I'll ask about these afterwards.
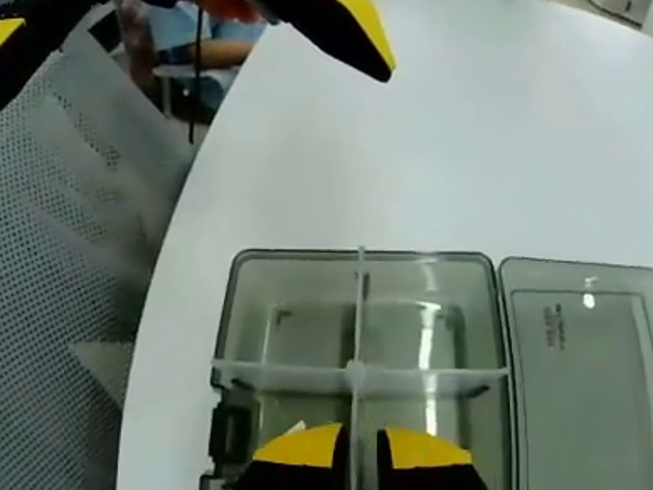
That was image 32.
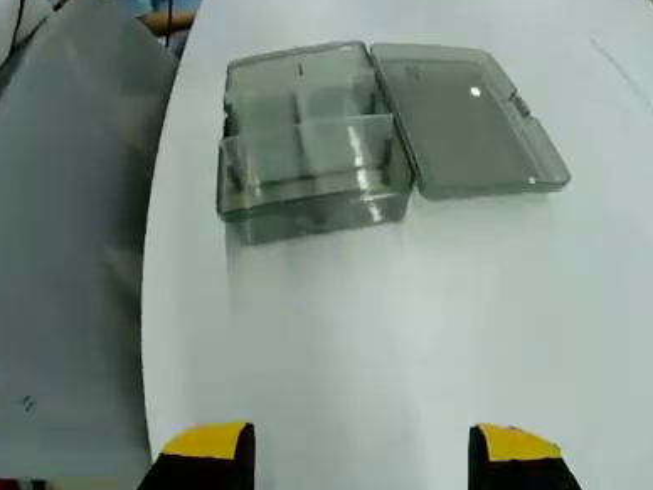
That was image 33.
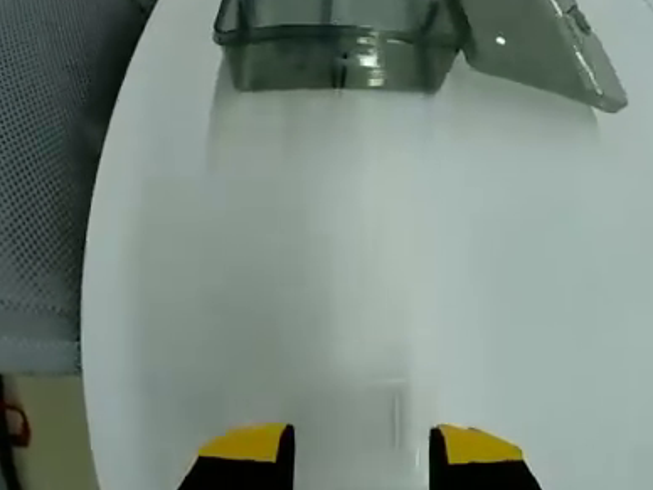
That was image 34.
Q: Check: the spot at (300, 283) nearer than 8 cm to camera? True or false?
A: false
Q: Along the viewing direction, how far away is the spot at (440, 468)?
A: It's about 7.6 cm away.
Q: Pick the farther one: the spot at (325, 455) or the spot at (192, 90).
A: Looks like the spot at (192, 90).
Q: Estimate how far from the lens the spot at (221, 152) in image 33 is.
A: Its depth is about 21.7 cm.
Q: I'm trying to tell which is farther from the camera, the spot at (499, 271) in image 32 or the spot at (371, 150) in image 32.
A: The spot at (371, 150) in image 32 sits farther back.
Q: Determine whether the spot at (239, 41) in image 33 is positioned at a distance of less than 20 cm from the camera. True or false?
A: false
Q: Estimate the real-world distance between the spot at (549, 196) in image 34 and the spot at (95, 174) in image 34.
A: Straight line: 25.8 cm.
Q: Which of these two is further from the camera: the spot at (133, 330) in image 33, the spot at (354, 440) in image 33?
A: The spot at (133, 330) in image 33 sits farther back.
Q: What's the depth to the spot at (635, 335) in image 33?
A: Depth: 17.8 cm.
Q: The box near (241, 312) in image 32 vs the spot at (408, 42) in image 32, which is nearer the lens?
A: The nearer one is the box near (241, 312) in image 32.
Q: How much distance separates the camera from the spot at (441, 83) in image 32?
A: That's 29.9 cm.
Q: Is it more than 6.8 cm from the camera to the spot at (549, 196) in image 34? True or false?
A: true
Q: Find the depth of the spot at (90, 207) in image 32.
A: Maybe 20.7 cm.
